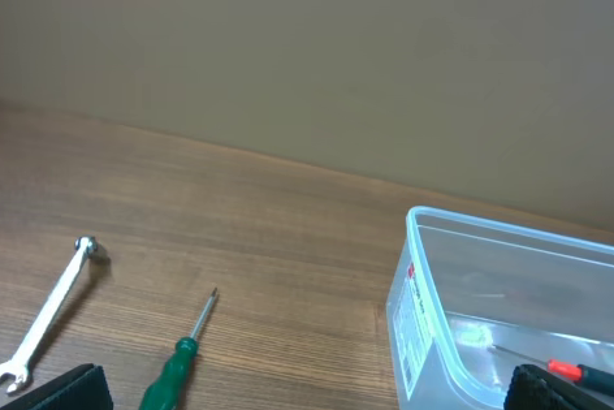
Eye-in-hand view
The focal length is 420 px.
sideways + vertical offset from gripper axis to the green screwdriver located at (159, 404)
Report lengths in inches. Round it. You'd move 3 in to the left and 5 in down.
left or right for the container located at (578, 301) Easy: right.
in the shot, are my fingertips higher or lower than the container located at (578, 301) The fingertips are lower in the shot.
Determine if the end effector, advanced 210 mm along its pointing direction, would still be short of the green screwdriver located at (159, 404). No.
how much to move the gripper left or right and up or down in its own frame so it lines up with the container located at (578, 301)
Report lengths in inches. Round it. The sideways and vertical offset from the gripper's axis to the container located at (578, 301) is 9 in to the right and 6 in down.
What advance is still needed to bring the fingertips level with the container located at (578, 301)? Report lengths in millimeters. Close to 244 mm.
